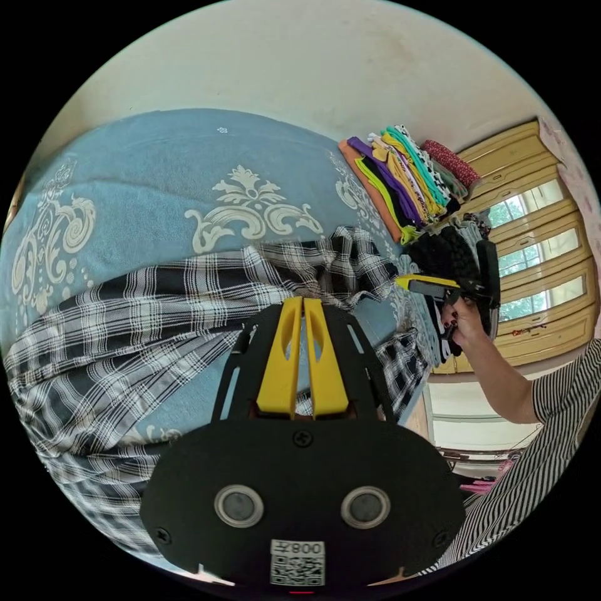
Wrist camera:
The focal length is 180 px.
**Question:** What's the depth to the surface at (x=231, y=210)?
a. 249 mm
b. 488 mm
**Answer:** a.

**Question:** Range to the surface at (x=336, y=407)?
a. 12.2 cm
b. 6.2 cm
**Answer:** b.

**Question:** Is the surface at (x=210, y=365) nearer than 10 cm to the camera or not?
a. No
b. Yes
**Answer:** a.

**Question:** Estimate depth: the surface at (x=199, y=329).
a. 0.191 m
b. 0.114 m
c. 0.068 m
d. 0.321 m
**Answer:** a.

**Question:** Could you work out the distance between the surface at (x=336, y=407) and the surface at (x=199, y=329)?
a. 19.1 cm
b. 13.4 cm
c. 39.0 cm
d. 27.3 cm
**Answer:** a.

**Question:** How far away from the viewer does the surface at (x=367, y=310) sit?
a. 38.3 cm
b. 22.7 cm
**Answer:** a.

